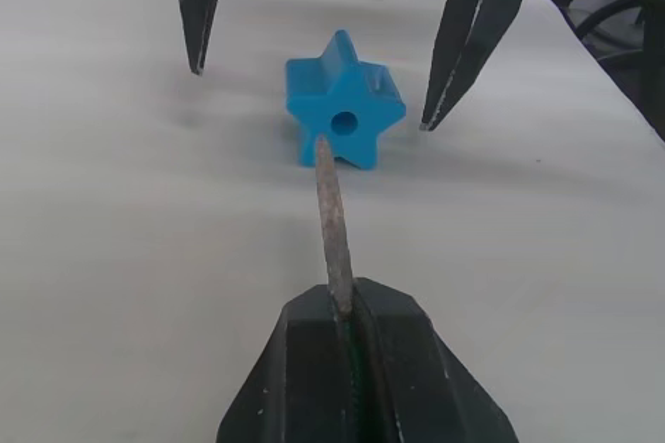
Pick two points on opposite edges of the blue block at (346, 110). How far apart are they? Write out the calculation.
Physical size ≈ 4.0 cm
Endpoints: (329, 41), (360, 167)
Apparent size = √((360 - 329)² + (167 - 41)²) = 130 px
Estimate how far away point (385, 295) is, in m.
0.084
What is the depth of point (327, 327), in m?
0.074
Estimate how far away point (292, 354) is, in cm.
6.9
